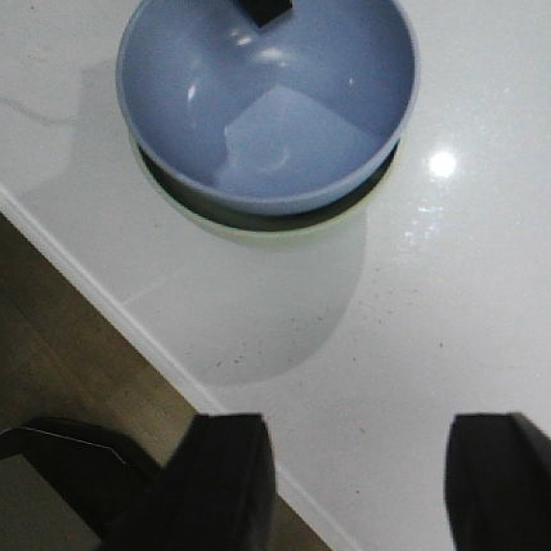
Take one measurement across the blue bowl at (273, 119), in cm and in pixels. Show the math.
Real size ≈ 12.5 cm
Opposite edges: (121, 106), (411, 106)
Size in the image = 411 - 121 = 290 px
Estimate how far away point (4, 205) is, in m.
0.34
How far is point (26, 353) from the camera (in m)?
1.03
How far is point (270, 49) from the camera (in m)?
0.33
